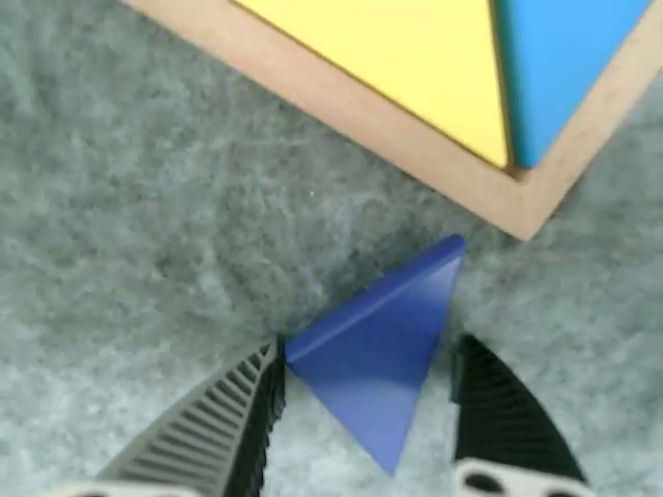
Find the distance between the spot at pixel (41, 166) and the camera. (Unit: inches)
3.9 in.
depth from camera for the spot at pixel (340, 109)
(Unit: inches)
3.7 in.
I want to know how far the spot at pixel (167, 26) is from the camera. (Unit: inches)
3.3 in.
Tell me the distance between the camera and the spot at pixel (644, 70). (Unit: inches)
3.7 in.
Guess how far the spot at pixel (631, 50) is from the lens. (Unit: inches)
3.6 in.
